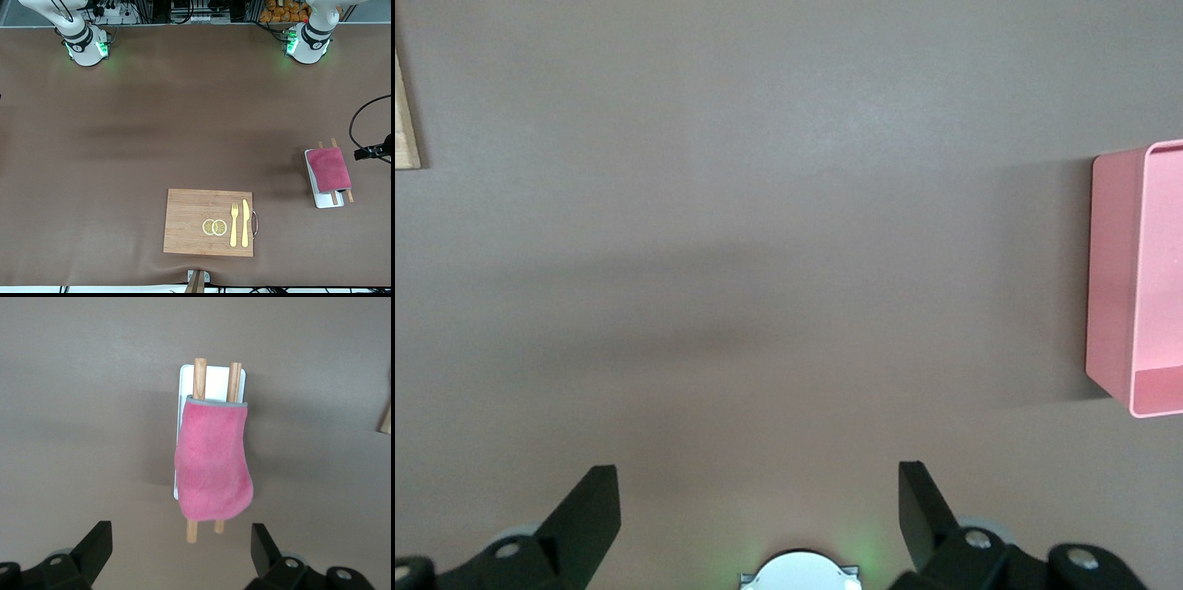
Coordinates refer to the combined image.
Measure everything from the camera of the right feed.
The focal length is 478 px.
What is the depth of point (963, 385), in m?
0.662
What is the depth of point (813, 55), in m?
0.556
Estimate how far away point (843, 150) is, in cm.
58.2
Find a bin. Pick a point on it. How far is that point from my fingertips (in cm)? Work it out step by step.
Where the fingertips would meet: at (760, 469), depth ~ 16.4 cm
Bin: at (1110, 270), depth ~ 58.0 cm
Ahead = object depth - fingertip depth = 58.0 - 16.4 = 41.6 cm
Right of the fingertips ~ 40.3 cm
Down from the fingertips ~ -9.3 cm
Straight-line distance = sqrt(ahead**2 + right**2 + down**2) = sqrt(41.6**2 + 40.3**2 + (-9.3)**2) = 58.7 cm
